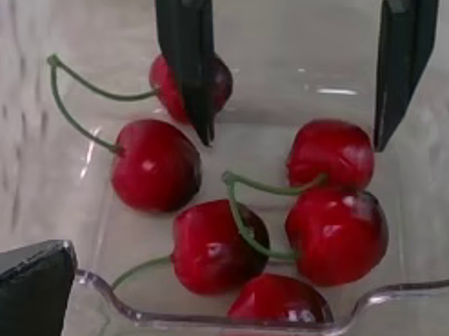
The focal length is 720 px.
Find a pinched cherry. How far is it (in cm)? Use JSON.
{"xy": [337, 227], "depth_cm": 21.1}
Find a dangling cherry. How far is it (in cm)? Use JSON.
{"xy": [293, 309], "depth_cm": 19.4}
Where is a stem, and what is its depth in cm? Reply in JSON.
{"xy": [55, 60], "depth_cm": 26.0}
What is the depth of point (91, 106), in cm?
26.8
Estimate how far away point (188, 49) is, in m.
0.22
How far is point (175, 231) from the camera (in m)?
0.22
